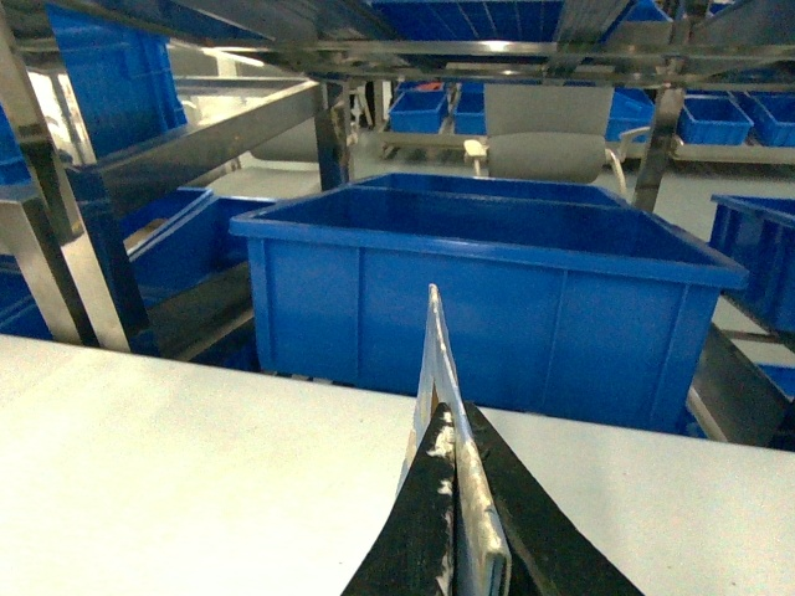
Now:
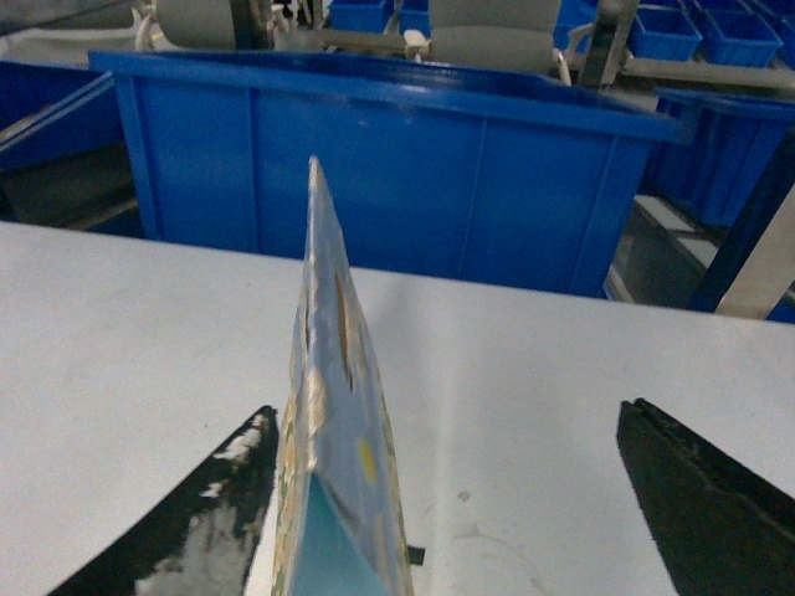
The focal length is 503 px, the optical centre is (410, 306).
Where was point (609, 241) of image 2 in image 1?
[687, 373]
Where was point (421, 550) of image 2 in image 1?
out of view
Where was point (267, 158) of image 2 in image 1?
[371, 301]
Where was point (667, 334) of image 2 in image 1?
[756, 474]
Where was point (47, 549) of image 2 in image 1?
out of view
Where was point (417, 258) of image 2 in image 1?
[504, 387]
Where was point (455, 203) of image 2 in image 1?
[539, 339]
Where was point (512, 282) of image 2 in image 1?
[593, 409]
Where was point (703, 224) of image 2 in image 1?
[777, 329]
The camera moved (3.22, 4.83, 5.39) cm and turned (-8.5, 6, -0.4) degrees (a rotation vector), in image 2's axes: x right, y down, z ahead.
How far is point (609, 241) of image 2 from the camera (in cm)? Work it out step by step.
Match in image 1: (687, 373)
Lens distortion: small
Corrected for the turn = (687, 373) rotated by (8.5, -6, 0.4) degrees = (620, 298)
Shift in y = 298 - 241 = 57 px
Pixels from centre = 298 - 306 = -8 px
Depth = (focal length * move down - pixels from centre * move ahead) / shift = (503 * 4.83 - (-8) * 5.39) / 57 = (2429.49 - (-43.12)) / 57 = 2472.61 / 57 = 43.4 cm
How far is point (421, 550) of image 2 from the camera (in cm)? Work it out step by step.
Match in image 1: out of view, so can't triangulate
Depth by eye: about 22.4 cm
